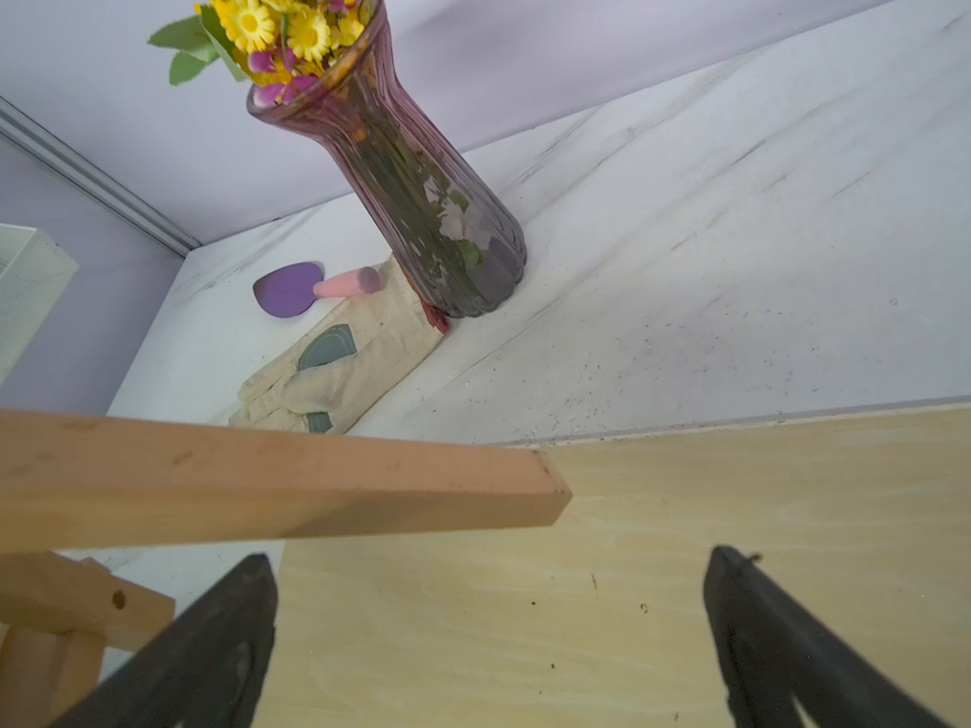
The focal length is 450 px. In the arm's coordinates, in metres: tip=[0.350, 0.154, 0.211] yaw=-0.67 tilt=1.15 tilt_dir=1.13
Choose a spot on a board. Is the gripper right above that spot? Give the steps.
Board: at (898, 518)
Where the gripper would land: (651, 633)
Gap right in the image ≈ 0.122 m
Gap up in the image ≈ 0.041 m
Image right, in the arm's axes = (cos(yaw), sin(yaw)) = (cos(-0.67), sin(-0.67)) = (0.784, -0.621)
Image up, in the arm's axes = (-sin(yaw), cos(yaw)) = (0.621, 0.784)
Move = gap right × image right + gap up × image up = 0.122 × (0.784, -0.621) + 0.041 × (0.621, 0.784) = (0.121, -0.044) m
New position = tip + move = (0.350, 0.154) + (0.121, -0.044) = (0.471, 0.110) m
Length of the move = √(0.121² + (-0.044)²) = 0.129 m
Lined up (within 0.02 m)? 0.129 ≥ 0.02, so no
